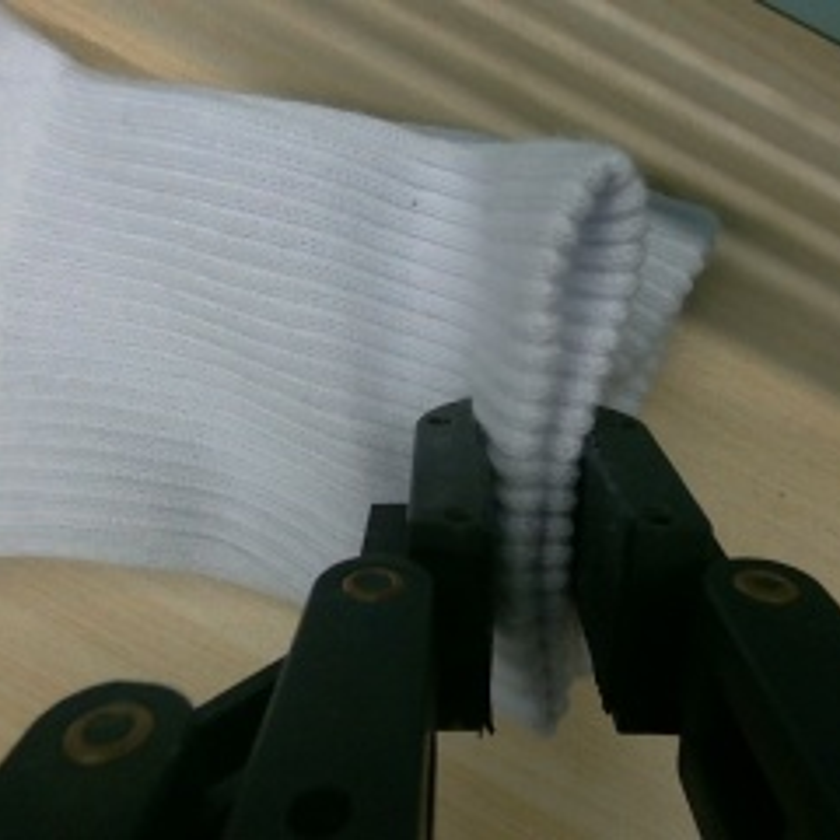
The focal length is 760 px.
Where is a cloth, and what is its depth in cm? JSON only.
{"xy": [110, 302], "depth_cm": 10.1}
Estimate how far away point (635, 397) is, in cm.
11.2
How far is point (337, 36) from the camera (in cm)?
11.8
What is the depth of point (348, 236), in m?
0.096
